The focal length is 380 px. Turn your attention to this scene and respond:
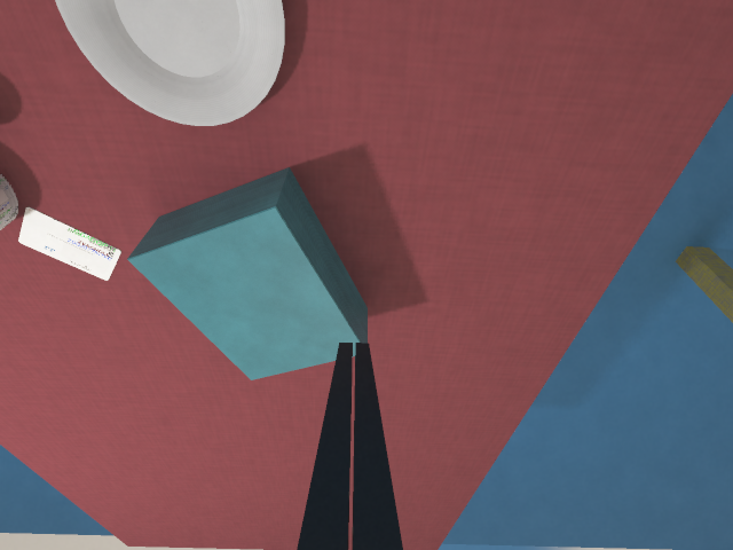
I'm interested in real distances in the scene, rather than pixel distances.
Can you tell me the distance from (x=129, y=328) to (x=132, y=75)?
0.32m

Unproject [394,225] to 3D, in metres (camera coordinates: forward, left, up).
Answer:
(0.373, -0.027, 0.048)

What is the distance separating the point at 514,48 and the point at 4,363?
2.344 ft

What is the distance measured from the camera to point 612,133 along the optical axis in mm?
313

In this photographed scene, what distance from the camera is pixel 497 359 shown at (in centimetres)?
51.4

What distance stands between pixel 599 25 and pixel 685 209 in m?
1.43

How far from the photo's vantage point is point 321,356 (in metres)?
0.41

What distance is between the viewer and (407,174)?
33.8 centimetres

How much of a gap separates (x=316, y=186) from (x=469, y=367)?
33.0 centimetres

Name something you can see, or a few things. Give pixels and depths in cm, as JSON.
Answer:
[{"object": "box", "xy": [257, 276], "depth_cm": 33.0}, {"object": "card", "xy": [68, 244], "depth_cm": 39.1}, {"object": "plate", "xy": [182, 53], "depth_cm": 27.3}]

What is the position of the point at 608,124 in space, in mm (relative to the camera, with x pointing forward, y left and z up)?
(308, -194, 121)

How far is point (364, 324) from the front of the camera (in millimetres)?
419

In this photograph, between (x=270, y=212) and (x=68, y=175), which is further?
(x=68, y=175)

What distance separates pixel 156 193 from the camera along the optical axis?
352mm

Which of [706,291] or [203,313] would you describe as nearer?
[203,313]

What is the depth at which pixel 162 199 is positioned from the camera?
35.7 centimetres

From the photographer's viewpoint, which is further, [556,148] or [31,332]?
[31,332]

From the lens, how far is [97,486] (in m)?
0.82
